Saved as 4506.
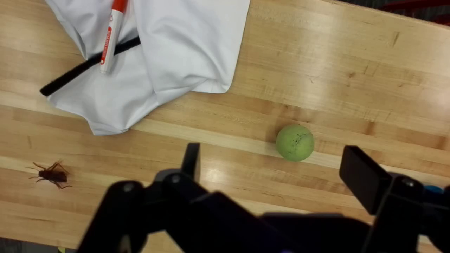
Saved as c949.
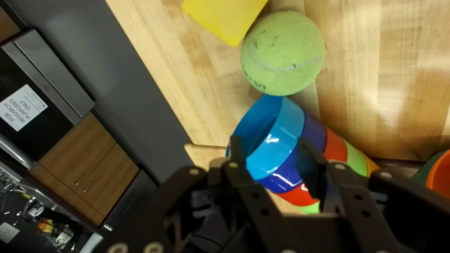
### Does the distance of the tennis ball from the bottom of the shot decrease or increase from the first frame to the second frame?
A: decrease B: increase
B

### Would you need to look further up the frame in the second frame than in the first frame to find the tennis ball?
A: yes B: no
A

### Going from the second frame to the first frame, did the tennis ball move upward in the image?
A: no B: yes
A

